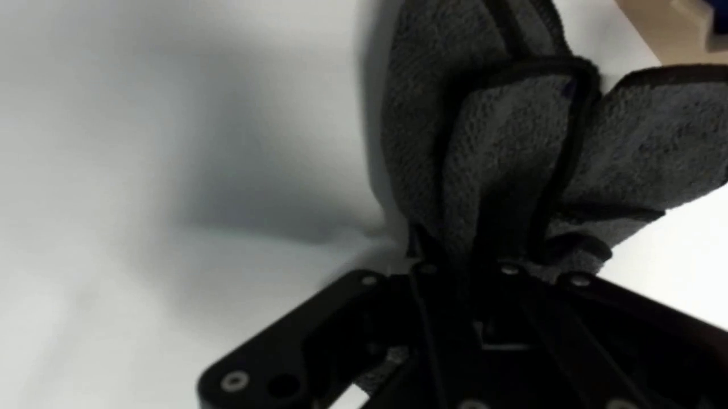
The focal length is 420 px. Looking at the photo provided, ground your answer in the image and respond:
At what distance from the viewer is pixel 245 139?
0.145 meters

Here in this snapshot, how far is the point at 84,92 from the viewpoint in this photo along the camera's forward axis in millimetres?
127

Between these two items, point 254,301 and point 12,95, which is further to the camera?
point 254,301

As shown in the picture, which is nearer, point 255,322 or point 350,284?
point 350,284

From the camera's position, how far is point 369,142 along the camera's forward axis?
0.527 ft

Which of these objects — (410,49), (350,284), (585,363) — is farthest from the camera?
(410,49)

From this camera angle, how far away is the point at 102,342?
0.470ft

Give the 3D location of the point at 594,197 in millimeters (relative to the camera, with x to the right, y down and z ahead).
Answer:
(83, -3, 152)

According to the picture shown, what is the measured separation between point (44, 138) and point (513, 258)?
0.160 meters

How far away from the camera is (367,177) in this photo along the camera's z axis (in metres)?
0.163

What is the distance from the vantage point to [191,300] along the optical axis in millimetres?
150

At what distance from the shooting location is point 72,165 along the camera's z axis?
130mm

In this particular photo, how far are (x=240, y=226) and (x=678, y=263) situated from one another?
0.778ft

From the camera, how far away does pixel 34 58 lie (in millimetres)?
121

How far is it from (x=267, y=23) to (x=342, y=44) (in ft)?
0.086

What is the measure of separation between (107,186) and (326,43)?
8.7cm

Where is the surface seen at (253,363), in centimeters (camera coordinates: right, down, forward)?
(-2.4, 3.3, 8.9)

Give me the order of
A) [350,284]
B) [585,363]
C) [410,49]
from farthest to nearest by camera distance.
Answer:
[410,49] → [350,284] → [585,363]

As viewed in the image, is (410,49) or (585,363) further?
(410,49)

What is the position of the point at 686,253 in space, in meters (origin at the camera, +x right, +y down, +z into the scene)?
(0.180, 0.027, 0.235)

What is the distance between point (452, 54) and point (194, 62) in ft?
0.276

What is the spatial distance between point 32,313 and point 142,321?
3.2 cm

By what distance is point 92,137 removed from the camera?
0.130 metres
